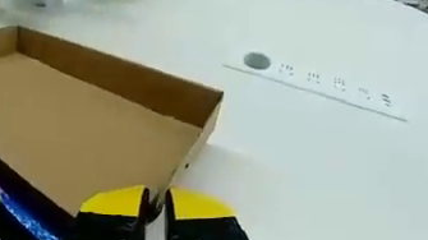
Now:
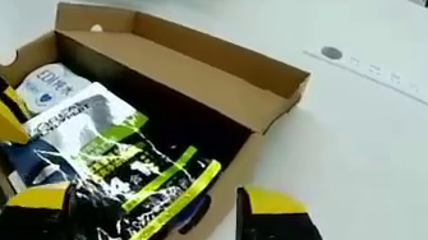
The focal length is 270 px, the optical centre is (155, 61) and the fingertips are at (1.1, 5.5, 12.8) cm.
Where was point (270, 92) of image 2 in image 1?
[178, 121]
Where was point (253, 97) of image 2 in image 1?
[157, 131]
